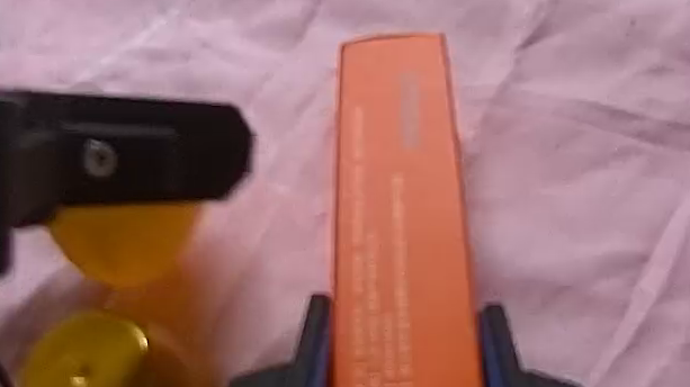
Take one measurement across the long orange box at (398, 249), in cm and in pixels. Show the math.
True size ≈ 2.2 cm
Edge pixels: (334, 251), (468, 247)
Size in pixels = √((468 - 334)² + (251 - 247)²) = 134 px
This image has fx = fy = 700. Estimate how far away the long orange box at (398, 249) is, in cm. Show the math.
Depth = focal length · true size / size in pixels = 700 · 2.2 / 134 = 11.5 cm
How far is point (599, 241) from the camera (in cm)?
14.3
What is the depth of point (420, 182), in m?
0.12
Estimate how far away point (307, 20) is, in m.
0.20
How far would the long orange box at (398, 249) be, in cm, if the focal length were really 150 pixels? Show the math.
Depth = focal length · true size / size in pixels = 150 · 2.2 / 134 = 2.5 cm
